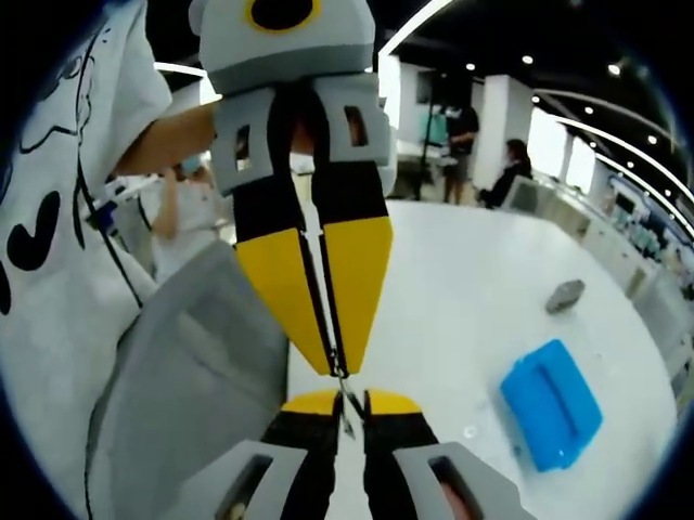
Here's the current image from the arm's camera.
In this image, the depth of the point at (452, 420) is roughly 8.3 in.
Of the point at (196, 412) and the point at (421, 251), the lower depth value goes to the point at (196, 412).
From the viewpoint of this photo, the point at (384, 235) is 2.9 in away.
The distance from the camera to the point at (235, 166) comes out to 2.6 in.
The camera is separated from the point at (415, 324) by 13.0 in.
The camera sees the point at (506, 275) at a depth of 17.1 in.
